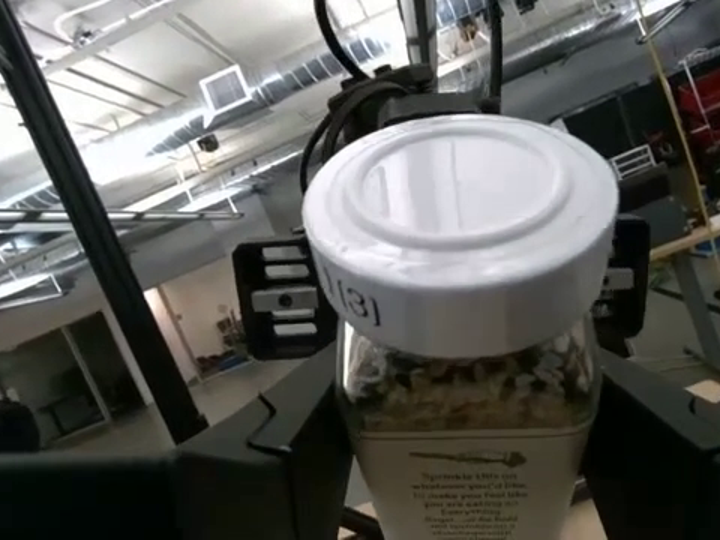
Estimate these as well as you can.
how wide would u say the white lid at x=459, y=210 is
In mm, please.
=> 42 millimeters
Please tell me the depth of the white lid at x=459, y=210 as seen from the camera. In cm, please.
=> 7.0 centimeters
